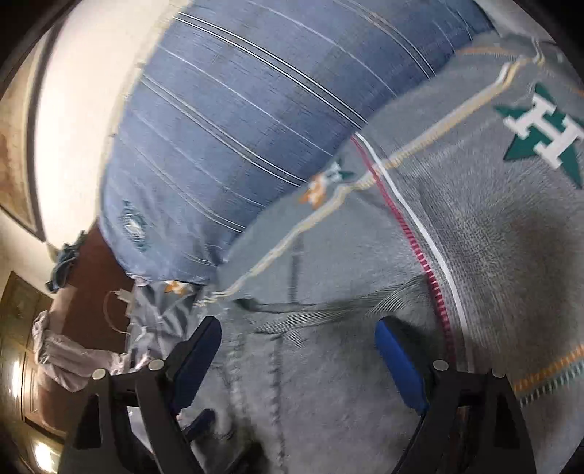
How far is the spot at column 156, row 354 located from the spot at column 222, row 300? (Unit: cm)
29.4 cm.
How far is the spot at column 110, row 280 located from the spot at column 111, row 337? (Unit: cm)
22.4 cm.
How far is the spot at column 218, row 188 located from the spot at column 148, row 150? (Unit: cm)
20.2 cm.
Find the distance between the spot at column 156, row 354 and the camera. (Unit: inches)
17.8 in.
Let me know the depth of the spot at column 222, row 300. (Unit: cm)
37.2 cm.
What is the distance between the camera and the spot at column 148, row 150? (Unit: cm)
37.4 cm.
